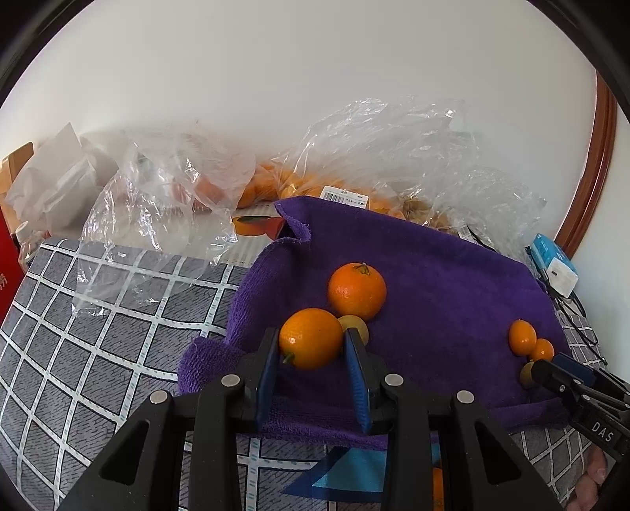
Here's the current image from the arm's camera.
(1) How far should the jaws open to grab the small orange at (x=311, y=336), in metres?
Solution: 0.028 m.
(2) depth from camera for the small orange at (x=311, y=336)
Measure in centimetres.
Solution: 9.9 cm.
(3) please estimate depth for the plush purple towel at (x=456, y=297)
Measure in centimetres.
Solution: 21.5 cm.
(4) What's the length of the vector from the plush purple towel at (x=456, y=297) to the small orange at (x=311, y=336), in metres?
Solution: 0.188 m.
